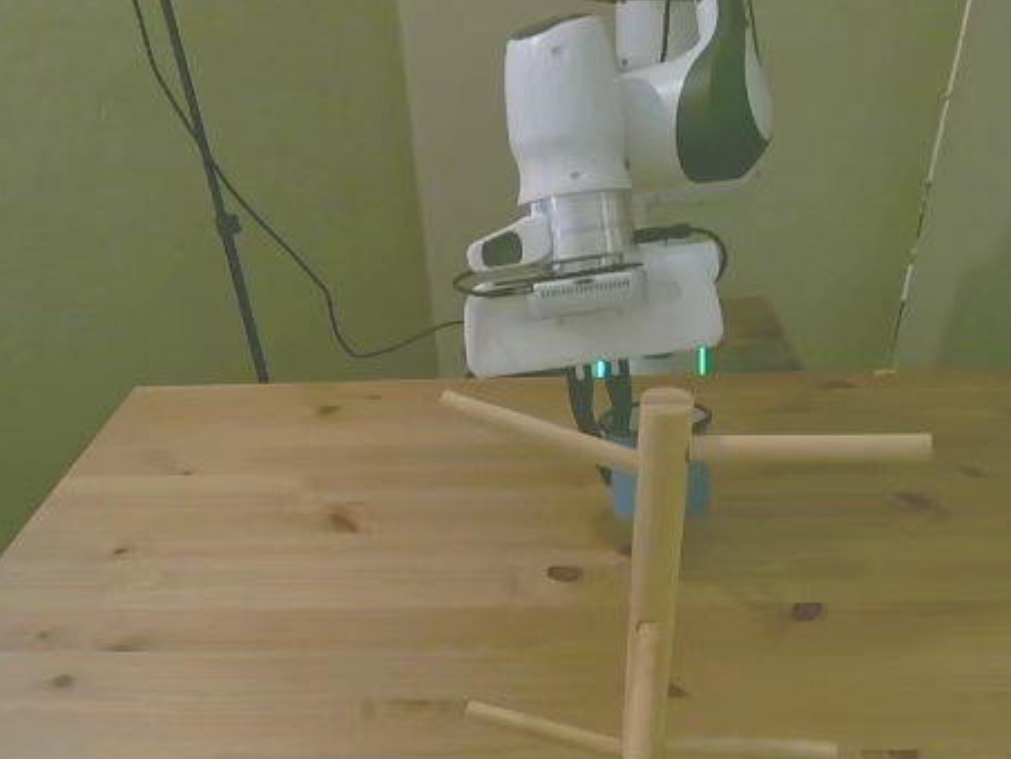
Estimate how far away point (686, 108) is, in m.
0.651
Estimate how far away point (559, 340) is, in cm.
67.3
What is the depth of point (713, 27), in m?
0.675
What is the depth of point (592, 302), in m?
0.669
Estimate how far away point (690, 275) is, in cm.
65.7
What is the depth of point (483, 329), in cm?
67.6
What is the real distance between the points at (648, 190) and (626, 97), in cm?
7.5
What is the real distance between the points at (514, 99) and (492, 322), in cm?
16.2
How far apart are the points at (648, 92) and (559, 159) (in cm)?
10.4
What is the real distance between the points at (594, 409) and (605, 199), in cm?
15.9
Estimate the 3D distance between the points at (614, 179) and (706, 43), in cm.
14.0
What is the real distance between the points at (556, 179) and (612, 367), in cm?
14.7
